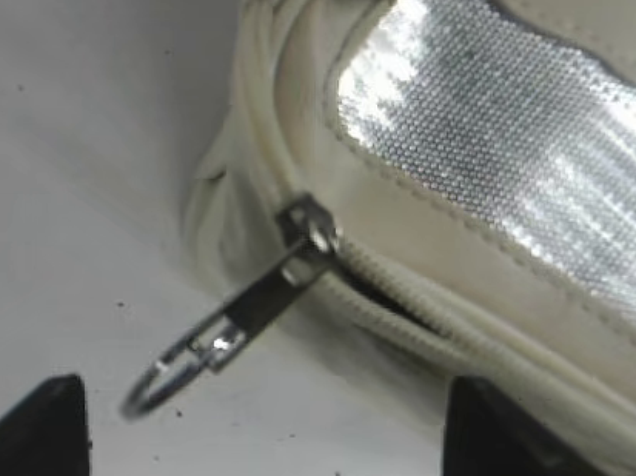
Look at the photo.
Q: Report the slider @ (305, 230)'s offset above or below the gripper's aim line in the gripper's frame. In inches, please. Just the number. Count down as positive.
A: -1.2
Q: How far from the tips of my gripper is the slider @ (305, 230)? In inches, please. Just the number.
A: 1.3
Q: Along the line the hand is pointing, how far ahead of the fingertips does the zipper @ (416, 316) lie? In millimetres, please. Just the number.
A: 9
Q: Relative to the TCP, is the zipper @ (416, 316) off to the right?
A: Yes
